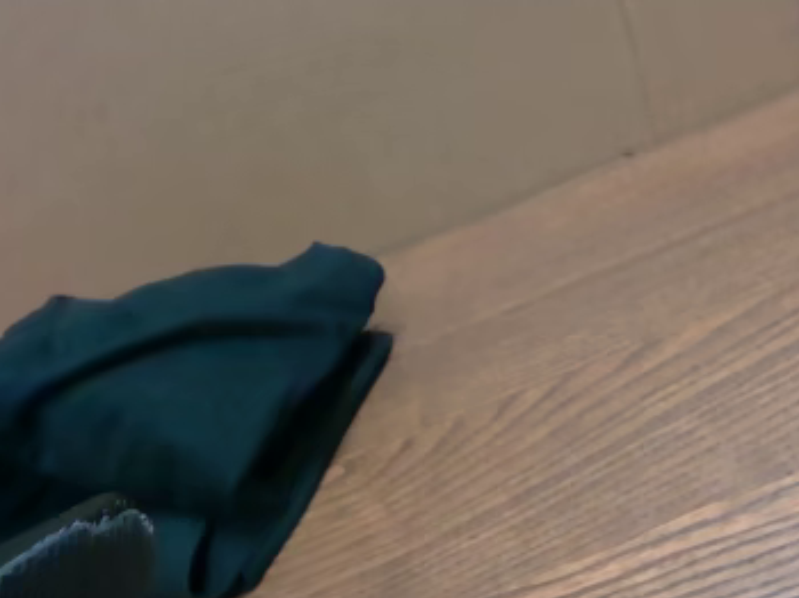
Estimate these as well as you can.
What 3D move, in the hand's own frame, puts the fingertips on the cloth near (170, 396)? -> Left by 16.0 centimetres / down by 13.8 centimetres / forward by 22.2 centimetres
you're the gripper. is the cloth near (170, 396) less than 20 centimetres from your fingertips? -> No
